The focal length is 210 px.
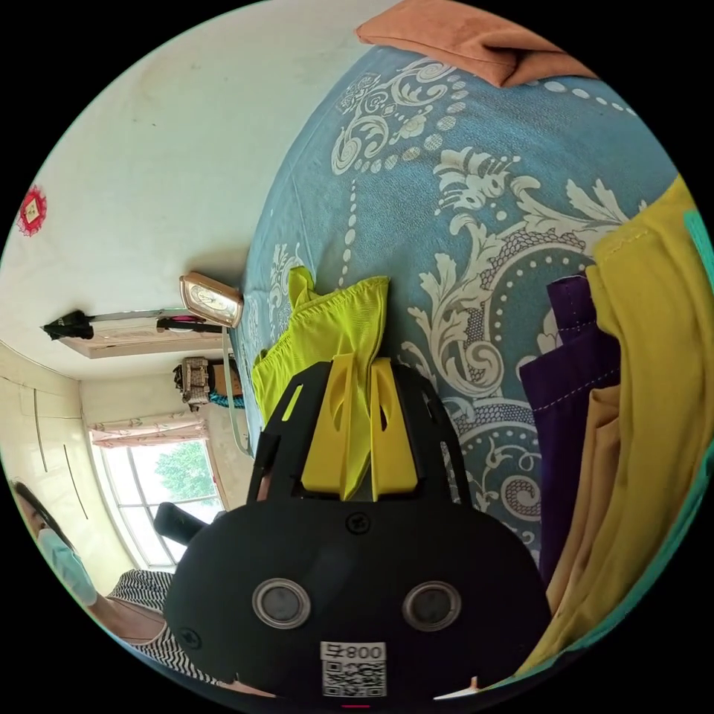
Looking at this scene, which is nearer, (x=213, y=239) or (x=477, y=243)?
(x=477, y=243)

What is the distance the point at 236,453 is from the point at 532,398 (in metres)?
5.08

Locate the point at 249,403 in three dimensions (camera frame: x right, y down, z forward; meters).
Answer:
(-0.817, 0.279, 1.396)

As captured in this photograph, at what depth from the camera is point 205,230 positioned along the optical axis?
0.80 m

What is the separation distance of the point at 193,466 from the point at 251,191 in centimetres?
512.2

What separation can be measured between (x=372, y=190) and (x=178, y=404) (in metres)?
5.06

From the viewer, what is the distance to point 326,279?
37.3cm

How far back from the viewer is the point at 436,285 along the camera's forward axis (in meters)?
0.19

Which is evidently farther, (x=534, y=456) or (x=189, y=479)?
(x=189, y=479)

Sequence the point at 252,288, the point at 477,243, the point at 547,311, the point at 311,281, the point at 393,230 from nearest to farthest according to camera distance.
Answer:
the point at 547,311, the point at 477,243, the point at 393,230, the point at 311,281, the point at 252,288

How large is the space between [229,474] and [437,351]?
5.19 metres

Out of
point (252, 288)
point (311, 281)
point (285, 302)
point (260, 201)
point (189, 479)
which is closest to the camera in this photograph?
point (311, 281)

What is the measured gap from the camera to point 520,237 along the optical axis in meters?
0.12

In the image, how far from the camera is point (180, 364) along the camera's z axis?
2.86 meters

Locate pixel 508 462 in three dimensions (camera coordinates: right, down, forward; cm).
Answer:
(12.9, 8.5, 14.7)

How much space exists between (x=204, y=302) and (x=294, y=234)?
1.36m

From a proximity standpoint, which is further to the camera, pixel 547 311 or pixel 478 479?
pixel 478 479

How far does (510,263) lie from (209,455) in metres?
5.17

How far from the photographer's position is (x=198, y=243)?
856 millimetres

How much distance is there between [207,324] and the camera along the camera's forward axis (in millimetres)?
1685

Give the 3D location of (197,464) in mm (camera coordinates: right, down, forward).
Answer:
(-3574, 2158, 3446)

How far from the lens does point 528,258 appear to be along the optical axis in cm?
12.0

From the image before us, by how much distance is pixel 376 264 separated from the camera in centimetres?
26.0
